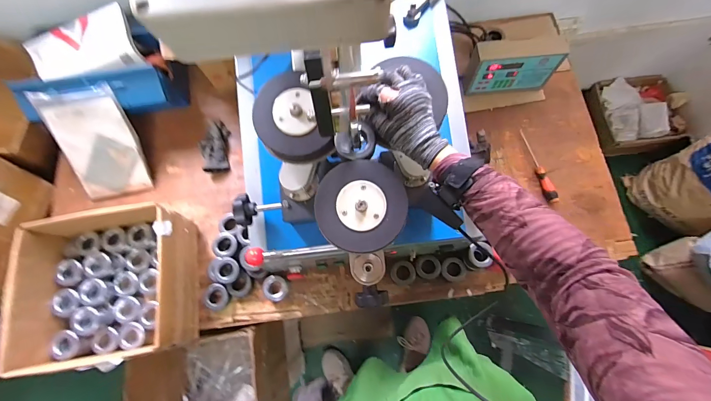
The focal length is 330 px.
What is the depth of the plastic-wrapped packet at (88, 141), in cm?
87.1
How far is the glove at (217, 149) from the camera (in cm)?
94.4
